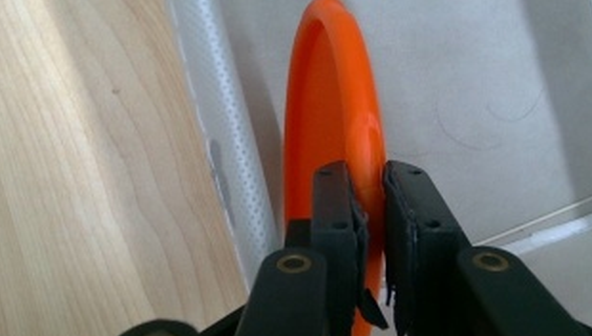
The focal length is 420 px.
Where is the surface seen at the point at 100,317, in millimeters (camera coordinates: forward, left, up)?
(262, 118, -91)

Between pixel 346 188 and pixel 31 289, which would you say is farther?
pixel 31 289

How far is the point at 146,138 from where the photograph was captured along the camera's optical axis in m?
0.260

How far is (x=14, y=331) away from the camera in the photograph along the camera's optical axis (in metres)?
0.259

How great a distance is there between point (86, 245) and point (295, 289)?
23.4 cm

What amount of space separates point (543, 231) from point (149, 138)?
27.5 centimetres

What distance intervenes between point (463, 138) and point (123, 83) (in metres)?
0.221

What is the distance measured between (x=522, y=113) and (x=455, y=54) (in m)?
0.064

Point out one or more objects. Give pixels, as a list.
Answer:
- bin wall [216,128]
- orange plate [335,119]

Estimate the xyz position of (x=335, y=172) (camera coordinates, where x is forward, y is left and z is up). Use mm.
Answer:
(106, -10, -1)

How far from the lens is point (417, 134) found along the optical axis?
0.275 meters

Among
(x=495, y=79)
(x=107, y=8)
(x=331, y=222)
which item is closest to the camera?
(x=331, y=222)

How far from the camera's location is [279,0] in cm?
26.5

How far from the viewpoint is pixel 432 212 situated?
7.9cm

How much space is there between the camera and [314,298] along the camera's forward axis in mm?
61

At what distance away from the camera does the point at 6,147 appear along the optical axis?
0.254 metres

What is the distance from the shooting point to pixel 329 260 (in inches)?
3.01

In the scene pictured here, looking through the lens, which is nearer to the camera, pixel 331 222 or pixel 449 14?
pixel 331 222
